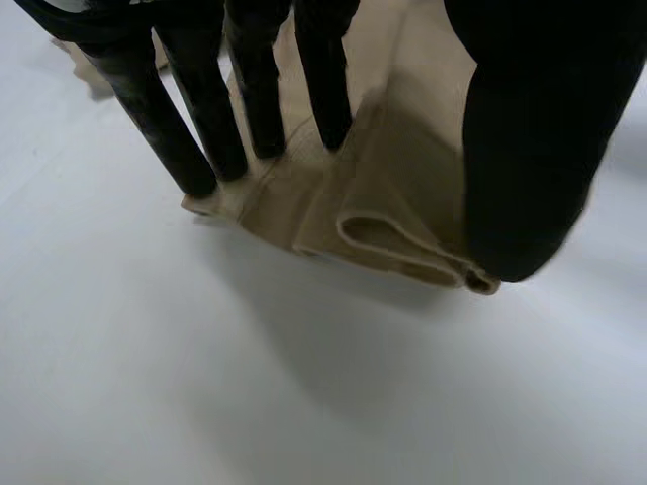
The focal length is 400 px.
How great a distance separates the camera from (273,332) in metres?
0.168
